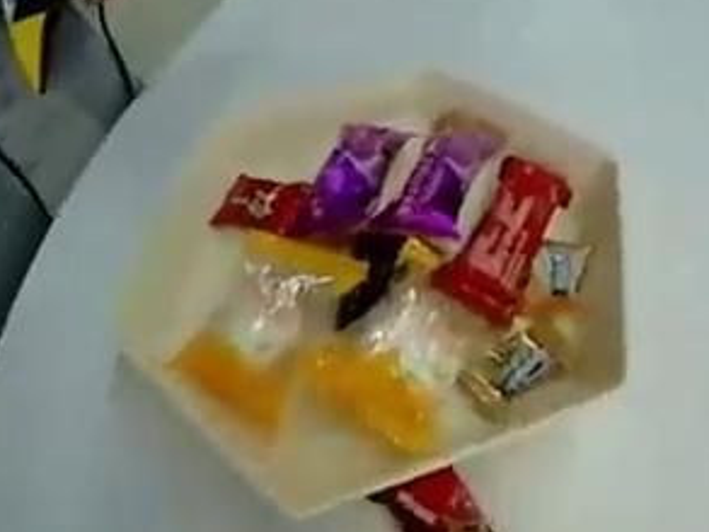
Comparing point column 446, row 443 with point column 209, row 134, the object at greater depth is point column 209, row 134.
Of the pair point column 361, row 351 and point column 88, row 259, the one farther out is point column 88, row 259.
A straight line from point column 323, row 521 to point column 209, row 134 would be 23.4 cm long.
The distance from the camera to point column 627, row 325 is 15.5 cm.
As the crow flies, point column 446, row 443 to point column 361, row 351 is 4.2 cm.
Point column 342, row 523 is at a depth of 16.3 cm.
